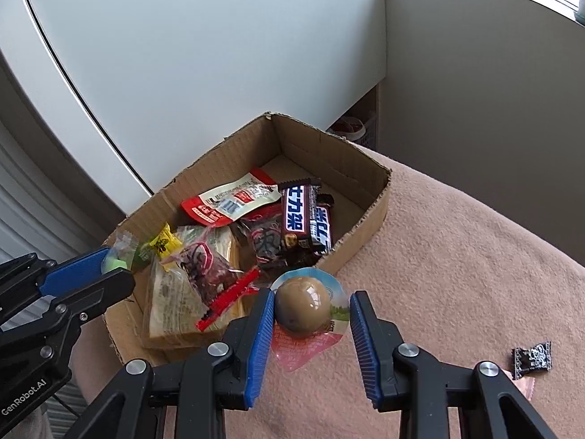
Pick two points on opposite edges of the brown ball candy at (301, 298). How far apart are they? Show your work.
Physical span ≈ 2.7 cm
Opposite edges: (301, 276), (303, 337)
Span in pixels = √((303 - 301)² + (337 - 276)²) = 61 px
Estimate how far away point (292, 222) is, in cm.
21.3
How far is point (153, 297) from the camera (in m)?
0.202
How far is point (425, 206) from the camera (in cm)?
25.3
